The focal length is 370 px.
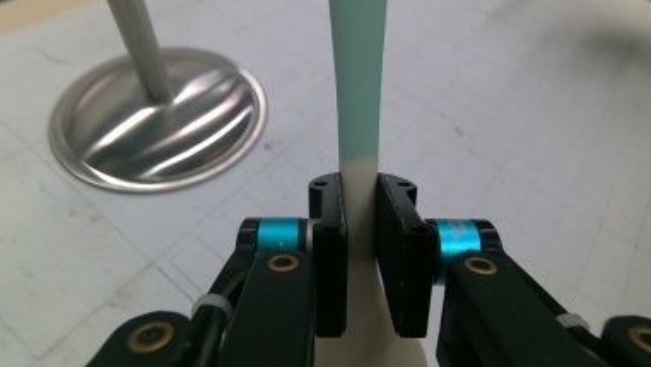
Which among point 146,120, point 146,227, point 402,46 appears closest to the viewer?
point 146,227

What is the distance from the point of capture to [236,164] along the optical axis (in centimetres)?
24.8

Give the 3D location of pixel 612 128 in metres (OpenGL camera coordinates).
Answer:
(0.239, 0.046, -0.309)

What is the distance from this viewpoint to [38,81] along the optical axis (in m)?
0.277

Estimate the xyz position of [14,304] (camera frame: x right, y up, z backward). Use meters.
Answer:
(-0.155, -0.061, -0.182)

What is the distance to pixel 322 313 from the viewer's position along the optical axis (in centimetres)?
7.8

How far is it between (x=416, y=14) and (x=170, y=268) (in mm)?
341

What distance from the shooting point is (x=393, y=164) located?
26.1cm

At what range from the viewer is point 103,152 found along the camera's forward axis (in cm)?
23.4

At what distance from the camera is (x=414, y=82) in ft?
1.047

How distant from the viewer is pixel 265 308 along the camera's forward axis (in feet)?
0.189

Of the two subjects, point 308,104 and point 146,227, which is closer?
point 146,227

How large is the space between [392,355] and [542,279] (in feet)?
0.561

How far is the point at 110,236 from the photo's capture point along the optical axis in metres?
0.209

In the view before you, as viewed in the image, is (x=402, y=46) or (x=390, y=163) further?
(x=402, y=46)

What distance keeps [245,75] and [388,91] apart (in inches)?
4.64

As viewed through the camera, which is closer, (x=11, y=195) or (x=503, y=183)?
(x=11, y=195)

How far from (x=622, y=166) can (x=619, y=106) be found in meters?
0.078

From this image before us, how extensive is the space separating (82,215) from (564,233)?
0.985 feet

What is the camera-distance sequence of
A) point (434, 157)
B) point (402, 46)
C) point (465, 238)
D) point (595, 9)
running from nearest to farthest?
1. point (465, 238)
2. point (434, 157)
3. point (402, 46)
4. point (595, 9)

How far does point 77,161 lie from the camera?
9.17 inches

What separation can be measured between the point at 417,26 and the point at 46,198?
1.129 ft

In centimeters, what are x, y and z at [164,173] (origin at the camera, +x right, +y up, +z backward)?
(-10.1, 0.6, -23.2)
